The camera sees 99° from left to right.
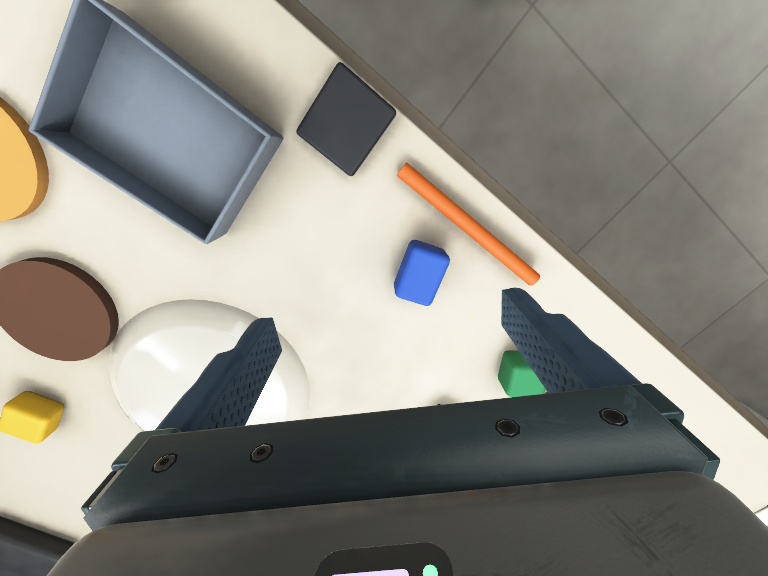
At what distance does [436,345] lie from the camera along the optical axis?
12.13 inches

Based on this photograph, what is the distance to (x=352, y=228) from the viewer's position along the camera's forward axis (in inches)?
10.43

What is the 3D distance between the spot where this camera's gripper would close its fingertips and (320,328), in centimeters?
15.0

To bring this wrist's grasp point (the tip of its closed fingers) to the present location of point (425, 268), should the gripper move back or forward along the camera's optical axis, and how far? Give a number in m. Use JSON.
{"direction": "forward", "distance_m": 0.086}

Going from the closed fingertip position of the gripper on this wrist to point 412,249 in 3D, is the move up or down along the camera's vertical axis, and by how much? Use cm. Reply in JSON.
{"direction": "up", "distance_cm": 4.5}

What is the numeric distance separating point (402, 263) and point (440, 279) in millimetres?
34

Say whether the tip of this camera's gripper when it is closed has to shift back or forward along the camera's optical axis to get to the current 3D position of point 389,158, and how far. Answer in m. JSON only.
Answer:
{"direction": "forward", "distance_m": 0.083}

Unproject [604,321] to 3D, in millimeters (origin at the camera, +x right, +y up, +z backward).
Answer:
(203, -31, -302)

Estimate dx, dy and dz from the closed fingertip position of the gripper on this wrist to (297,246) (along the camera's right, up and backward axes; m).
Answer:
(-0.073, 0.050, -0.106)

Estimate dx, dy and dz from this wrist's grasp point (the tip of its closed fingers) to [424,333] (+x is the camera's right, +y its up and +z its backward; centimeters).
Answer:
(3.5, -2.6, -14.0)

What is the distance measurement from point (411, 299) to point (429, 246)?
1.73 inches

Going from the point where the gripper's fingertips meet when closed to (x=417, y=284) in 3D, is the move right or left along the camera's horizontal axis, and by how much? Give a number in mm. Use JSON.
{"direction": "right", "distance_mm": 24}

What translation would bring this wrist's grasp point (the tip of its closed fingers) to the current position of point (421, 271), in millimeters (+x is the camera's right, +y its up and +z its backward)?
(27, 29, -87)

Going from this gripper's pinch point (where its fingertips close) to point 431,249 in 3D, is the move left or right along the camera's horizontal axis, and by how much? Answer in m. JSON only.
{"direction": "right", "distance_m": 0.034}

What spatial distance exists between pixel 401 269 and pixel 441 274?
0.032m

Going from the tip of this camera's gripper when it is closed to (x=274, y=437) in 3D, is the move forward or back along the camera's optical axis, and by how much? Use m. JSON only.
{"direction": "back", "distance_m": 0.092}

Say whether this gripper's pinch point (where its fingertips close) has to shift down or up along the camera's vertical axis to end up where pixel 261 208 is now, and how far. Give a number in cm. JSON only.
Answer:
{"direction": "up", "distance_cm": 7.8}

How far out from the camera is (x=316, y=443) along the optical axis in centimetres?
6.8

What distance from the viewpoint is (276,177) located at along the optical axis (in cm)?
24.9

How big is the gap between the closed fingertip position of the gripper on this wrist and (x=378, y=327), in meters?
0.138
